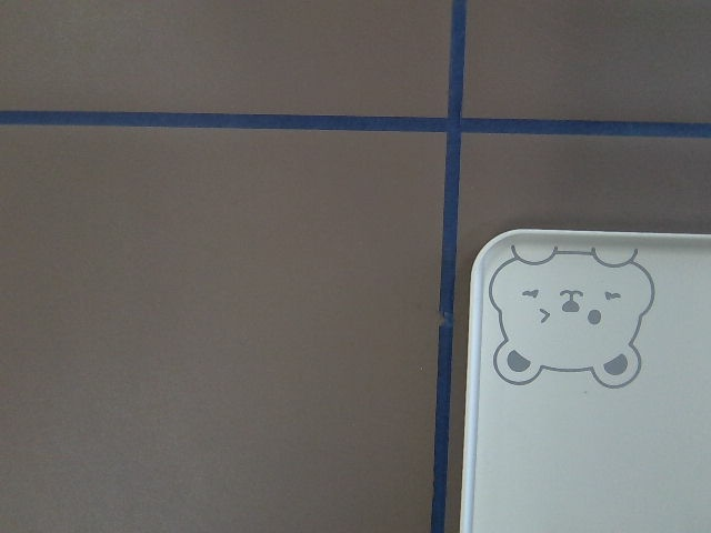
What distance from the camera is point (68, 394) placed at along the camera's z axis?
0.384 metres

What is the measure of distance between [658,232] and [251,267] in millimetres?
285

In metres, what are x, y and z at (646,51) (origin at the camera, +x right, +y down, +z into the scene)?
(0.196, -0.147, 0.347)

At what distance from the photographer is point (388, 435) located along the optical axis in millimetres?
376

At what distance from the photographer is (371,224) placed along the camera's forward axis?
365mm

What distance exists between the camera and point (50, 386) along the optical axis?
38.4 cm

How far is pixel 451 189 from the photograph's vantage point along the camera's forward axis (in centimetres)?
36.0

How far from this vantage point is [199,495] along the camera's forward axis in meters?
0.386

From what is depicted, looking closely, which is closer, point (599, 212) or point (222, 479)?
point (599, 212)

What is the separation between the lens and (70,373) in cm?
38.3

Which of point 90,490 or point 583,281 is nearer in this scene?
point 583,281

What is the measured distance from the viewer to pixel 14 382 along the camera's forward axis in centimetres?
38.5

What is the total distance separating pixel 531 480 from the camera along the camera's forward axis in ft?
1.217

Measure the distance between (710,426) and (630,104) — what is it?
233 mm

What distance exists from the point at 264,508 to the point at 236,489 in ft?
0.084

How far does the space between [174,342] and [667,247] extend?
354 millimetres

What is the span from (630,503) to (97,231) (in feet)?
1.415

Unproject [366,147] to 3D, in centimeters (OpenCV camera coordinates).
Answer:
(0.7, -8.5, 36.1)

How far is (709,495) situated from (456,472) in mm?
181

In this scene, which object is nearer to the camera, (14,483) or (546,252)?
(546,252)

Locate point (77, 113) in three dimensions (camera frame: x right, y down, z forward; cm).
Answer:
(-19.9, -11.1, 36.8)
